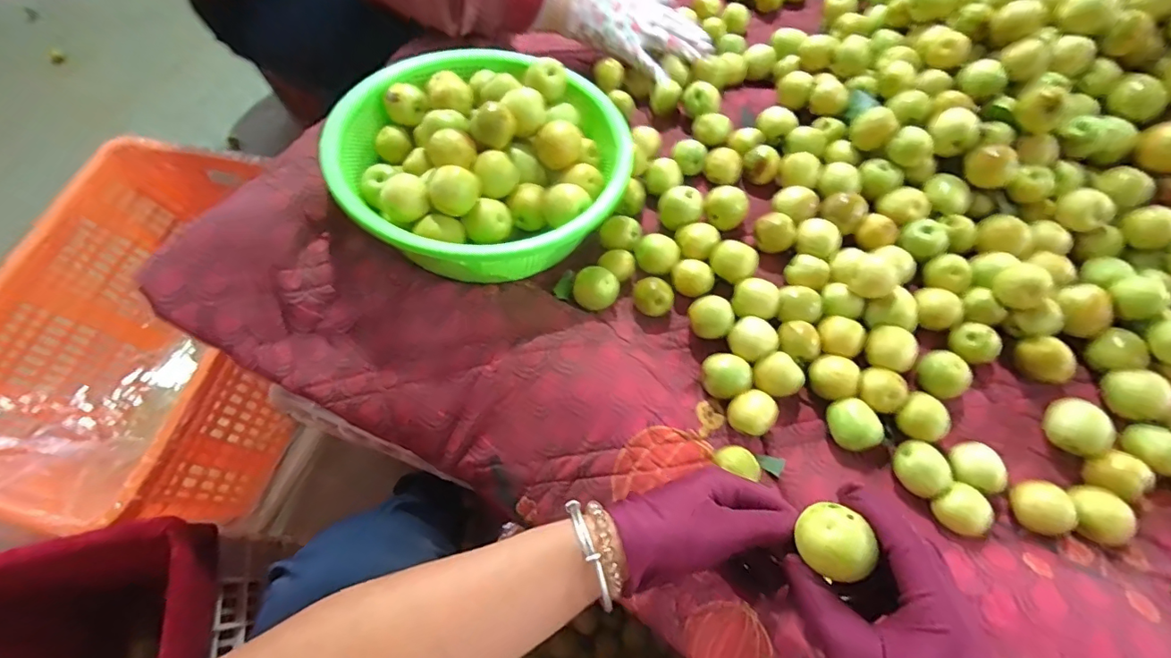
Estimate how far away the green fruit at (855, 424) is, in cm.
41.1
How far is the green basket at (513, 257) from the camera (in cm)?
46.2
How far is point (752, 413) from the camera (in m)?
0.40
